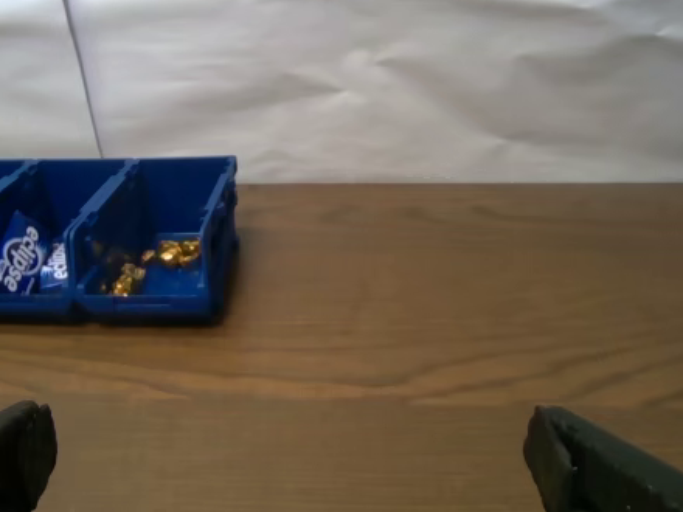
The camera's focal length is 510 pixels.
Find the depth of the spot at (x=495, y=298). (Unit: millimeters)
It's roughly 420 millimeters from the lens.
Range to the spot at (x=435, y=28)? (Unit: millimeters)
I'd say 525 millimeters.
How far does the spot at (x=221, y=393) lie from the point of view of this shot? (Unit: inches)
Estimated at 12.7 inches.
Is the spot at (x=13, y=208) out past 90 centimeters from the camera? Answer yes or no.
No.
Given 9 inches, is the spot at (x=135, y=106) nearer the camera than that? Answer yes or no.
No.
